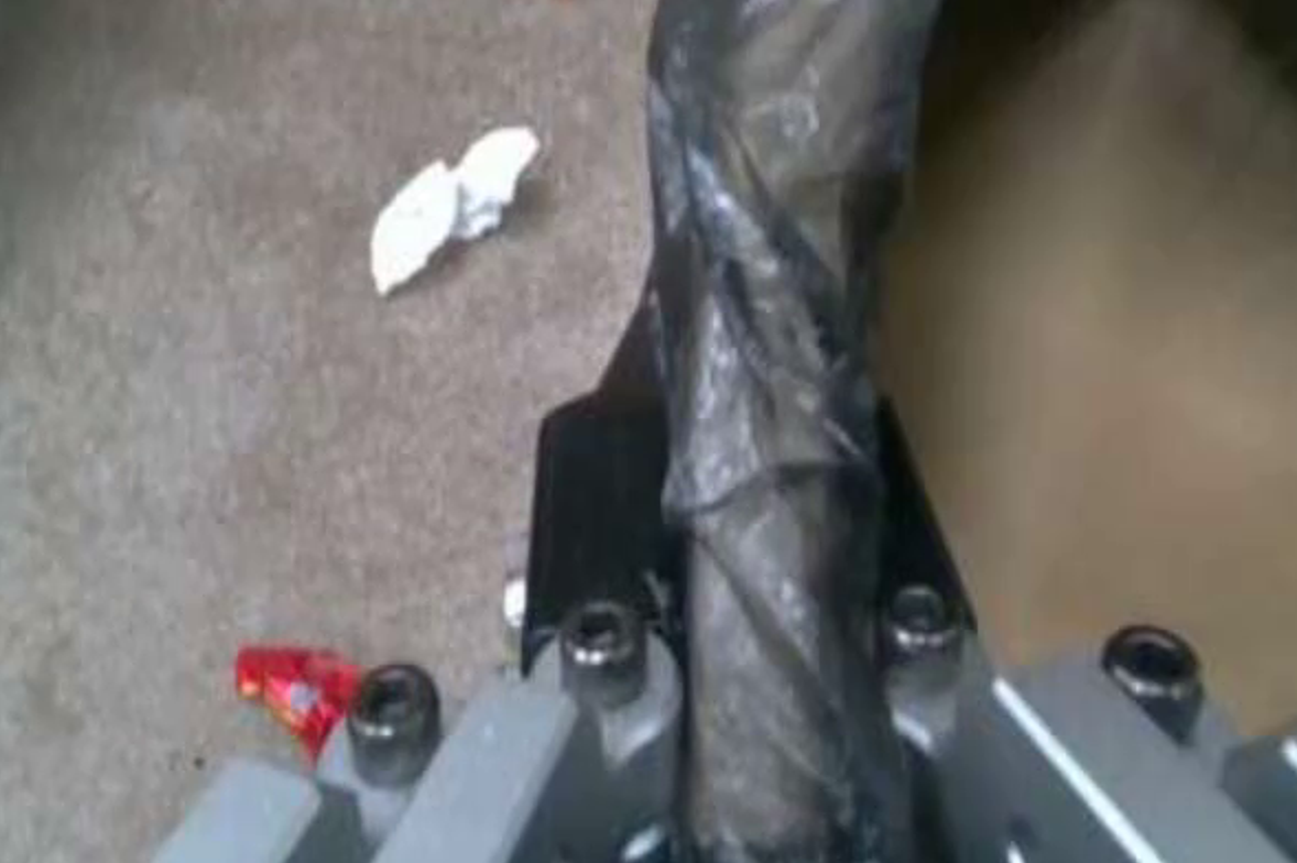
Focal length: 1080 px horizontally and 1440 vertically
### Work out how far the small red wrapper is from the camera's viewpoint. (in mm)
518

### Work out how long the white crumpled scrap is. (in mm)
113

